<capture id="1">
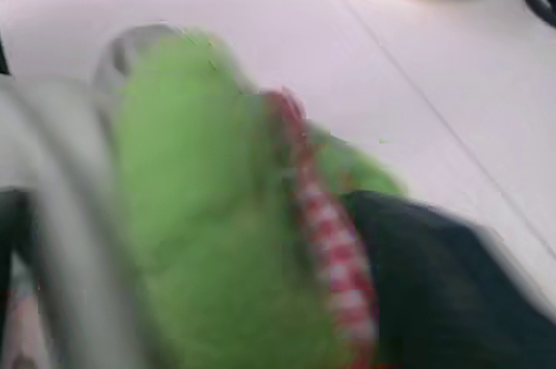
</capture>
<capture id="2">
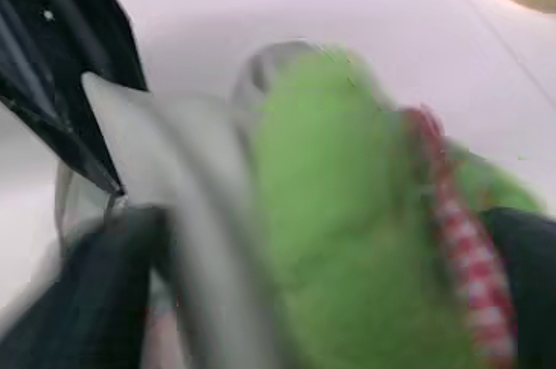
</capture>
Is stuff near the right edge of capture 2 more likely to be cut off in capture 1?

no

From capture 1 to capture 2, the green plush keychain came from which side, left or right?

left

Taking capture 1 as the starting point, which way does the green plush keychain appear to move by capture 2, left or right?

right

